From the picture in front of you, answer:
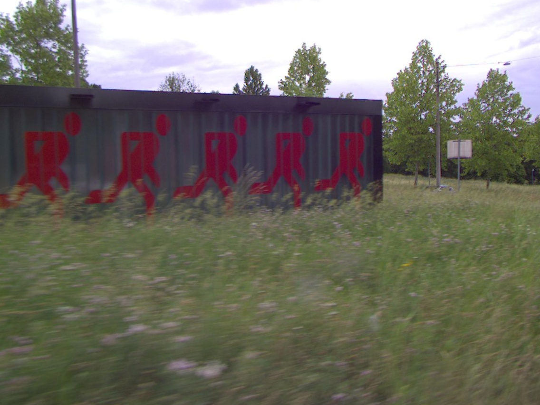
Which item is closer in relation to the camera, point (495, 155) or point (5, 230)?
point (5, 230)

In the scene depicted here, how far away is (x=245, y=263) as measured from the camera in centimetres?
515

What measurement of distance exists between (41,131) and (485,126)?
5151 centimetres

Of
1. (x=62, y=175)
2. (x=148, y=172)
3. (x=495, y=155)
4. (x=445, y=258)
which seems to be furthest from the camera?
(x=495, y=155)

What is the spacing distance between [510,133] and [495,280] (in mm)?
54457

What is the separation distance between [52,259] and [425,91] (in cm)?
4299

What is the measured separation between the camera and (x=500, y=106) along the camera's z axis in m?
49.5

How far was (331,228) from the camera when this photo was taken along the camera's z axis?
288 inches

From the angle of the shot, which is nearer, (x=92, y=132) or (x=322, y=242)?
(x=322, y=242)

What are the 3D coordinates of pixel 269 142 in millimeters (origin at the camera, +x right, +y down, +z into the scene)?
(-5, -1336, 10778)

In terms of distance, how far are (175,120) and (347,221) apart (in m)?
4.49

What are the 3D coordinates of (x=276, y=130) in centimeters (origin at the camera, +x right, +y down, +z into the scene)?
(14, -160, 1071)

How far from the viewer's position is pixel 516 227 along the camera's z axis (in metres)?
7.24

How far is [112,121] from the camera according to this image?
916 centimetres

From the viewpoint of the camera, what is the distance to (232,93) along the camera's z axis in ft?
228

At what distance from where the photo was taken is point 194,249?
5304mm

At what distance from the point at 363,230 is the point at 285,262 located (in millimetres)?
2679

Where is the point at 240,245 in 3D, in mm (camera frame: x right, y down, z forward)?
(-346, 480, 5415)

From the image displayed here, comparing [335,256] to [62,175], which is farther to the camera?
[62,175]

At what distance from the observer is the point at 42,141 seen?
8626mm

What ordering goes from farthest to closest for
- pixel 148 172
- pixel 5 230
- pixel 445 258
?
1. pixel 148 172
2. pixel 5 230
3. pixel 445 258

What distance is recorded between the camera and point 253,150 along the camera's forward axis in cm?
1053

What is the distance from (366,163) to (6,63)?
79.1 ft
